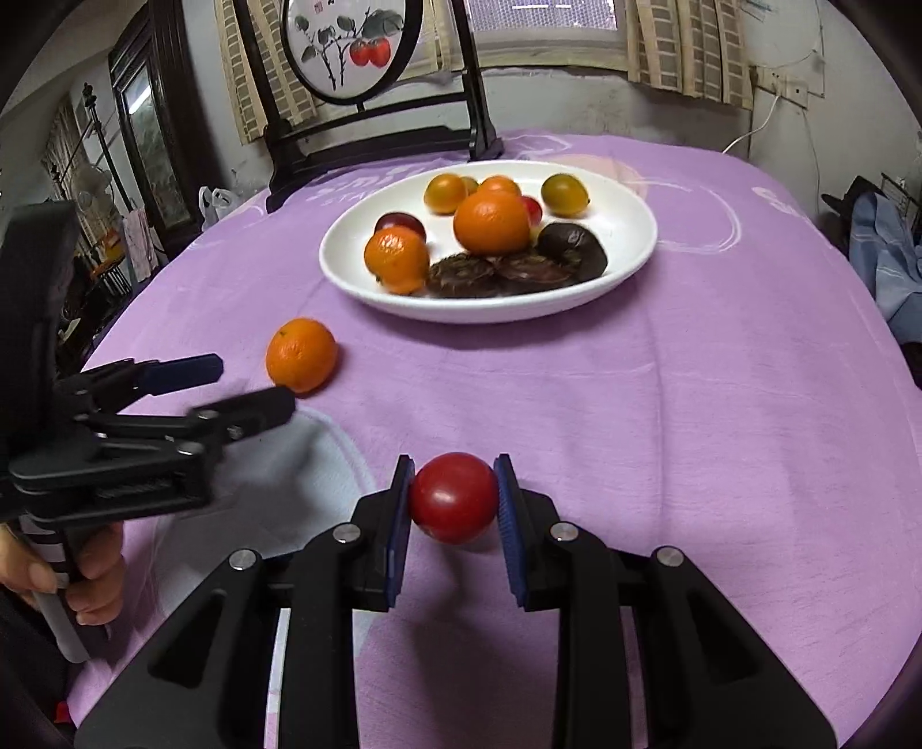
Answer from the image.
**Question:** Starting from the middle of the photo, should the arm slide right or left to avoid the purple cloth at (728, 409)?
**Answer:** Left

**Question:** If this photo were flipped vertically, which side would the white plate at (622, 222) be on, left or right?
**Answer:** Right

